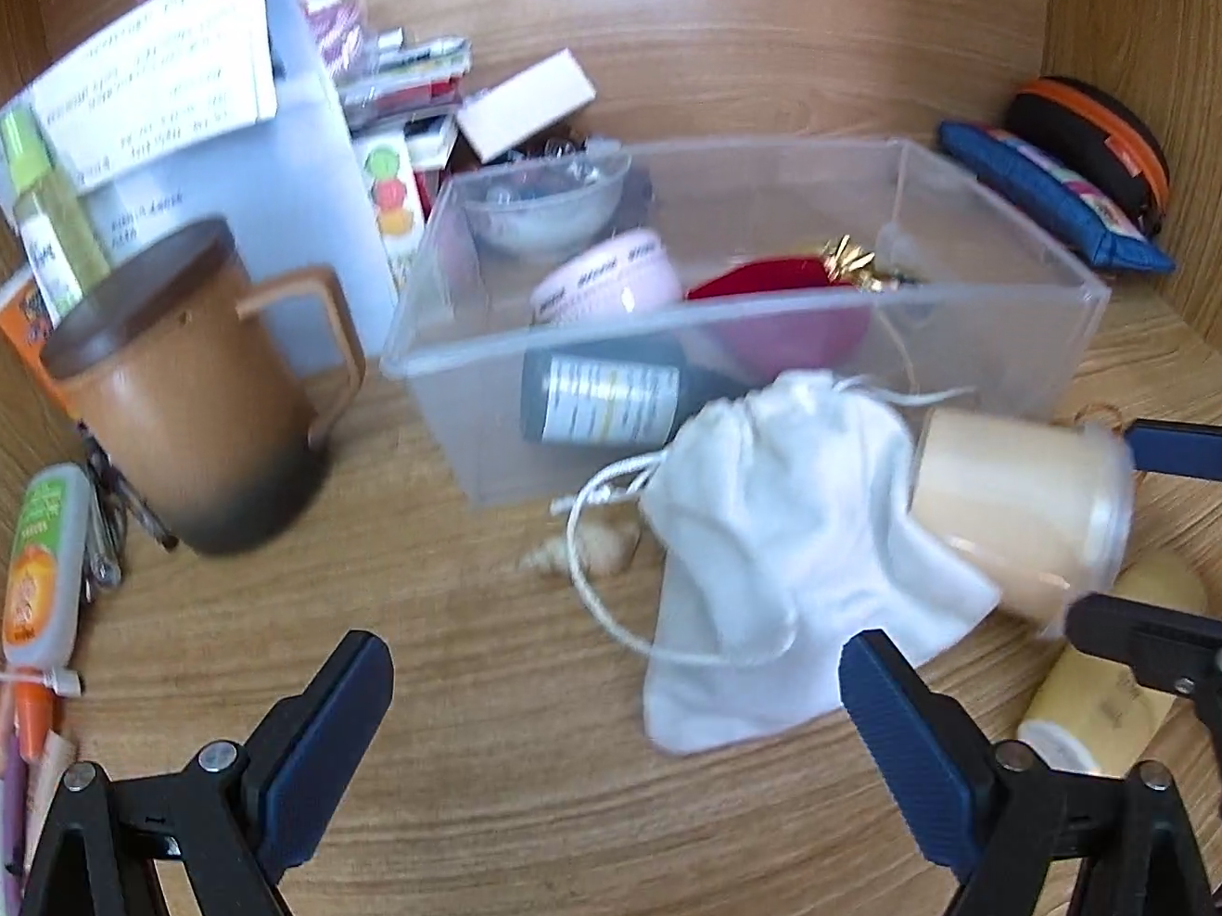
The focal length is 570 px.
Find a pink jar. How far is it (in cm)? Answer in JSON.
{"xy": [607, 281], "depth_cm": 19.9}
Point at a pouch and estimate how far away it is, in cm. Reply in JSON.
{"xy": [765, 527], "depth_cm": 13.1}
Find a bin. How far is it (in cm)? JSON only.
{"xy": [988, 313], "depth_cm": 15.6}
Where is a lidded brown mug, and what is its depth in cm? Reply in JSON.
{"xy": [190, 397], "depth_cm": 14.9}
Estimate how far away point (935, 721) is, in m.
0.073
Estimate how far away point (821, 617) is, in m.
0.129
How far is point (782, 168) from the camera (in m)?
0.261
